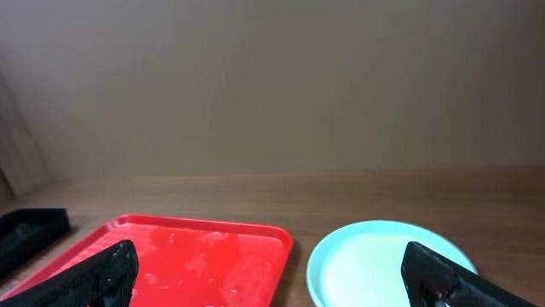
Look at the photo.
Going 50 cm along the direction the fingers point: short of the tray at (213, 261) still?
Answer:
No.
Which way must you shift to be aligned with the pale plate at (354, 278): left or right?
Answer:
right
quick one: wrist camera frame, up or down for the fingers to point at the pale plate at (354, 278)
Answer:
down
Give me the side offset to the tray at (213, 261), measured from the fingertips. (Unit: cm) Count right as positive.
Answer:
-8.9
